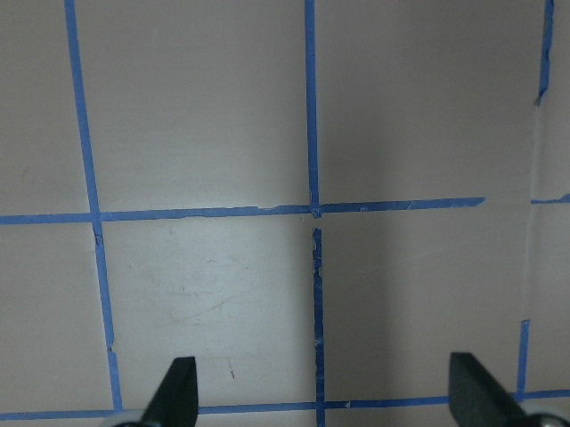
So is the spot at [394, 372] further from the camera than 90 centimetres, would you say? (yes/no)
No.
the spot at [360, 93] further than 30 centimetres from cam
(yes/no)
Yes.
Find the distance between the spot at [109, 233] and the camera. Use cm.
45.4
